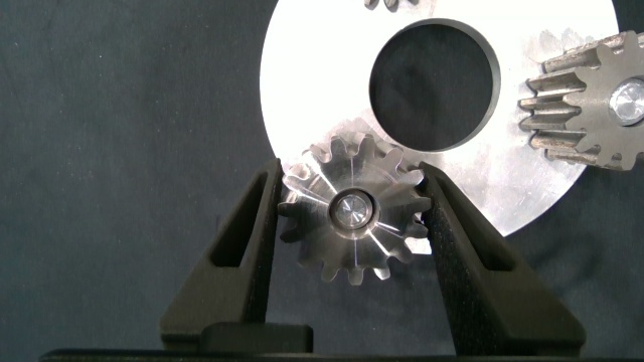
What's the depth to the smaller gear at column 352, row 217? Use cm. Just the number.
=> 10.2
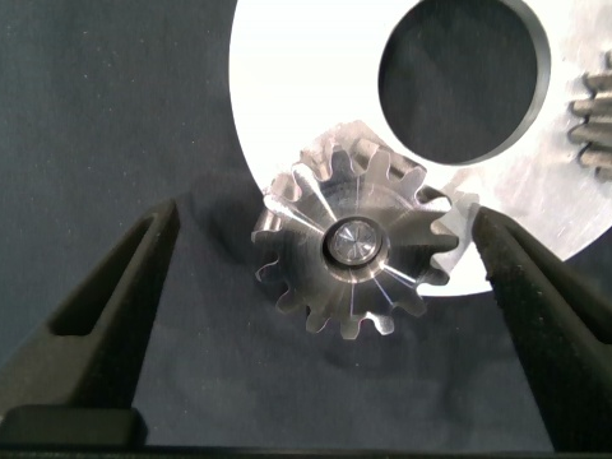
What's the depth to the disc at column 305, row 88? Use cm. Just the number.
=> 12.3
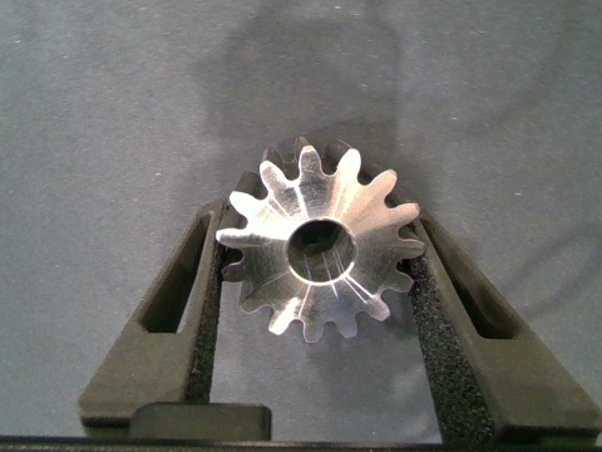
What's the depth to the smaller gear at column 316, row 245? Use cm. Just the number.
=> 11.6
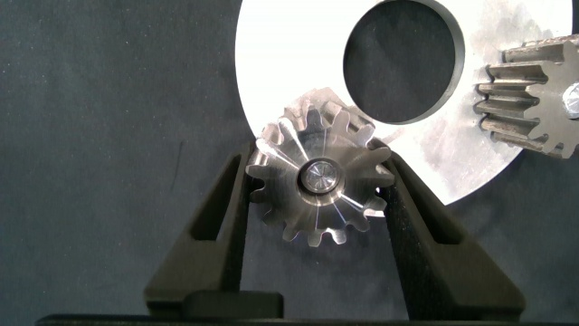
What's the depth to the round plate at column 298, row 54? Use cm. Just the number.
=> 11.9
